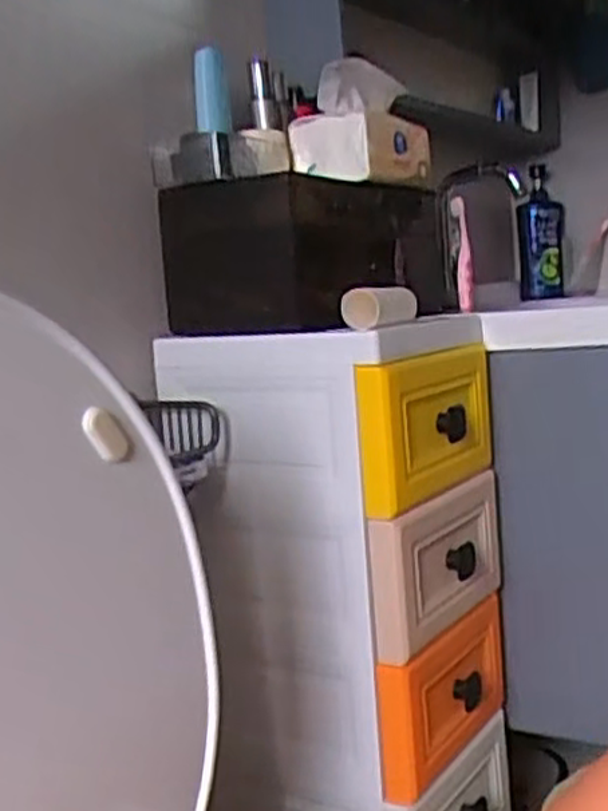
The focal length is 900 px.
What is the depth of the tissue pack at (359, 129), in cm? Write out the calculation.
Endpoints: (287, 132), (428, 133)
Physical span ≈ 16.3 cm
Span in the image = √((428 − 287)² + (133 − 132)²) = 141 px
Depth = focal length × physical span / span in the image = 900 × 16.3 / 141 = 104.0 cm
